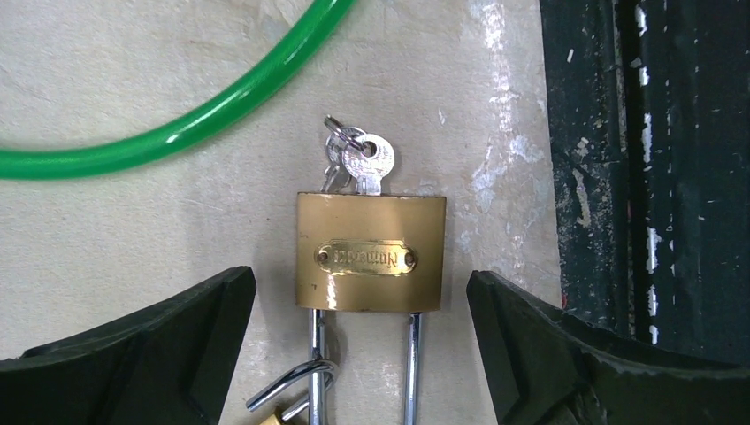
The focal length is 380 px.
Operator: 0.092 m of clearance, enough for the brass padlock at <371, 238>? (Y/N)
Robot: Y
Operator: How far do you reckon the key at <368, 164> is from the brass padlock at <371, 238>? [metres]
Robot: 0.031 m
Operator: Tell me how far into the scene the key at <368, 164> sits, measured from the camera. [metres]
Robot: 0.154 m
